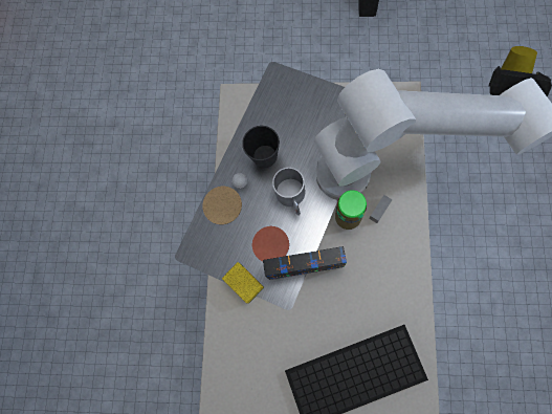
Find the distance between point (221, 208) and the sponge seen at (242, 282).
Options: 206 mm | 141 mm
206 mm
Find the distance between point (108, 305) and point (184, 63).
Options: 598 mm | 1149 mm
1149 mm
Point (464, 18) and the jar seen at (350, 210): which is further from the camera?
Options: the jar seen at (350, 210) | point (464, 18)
point (464, 18)
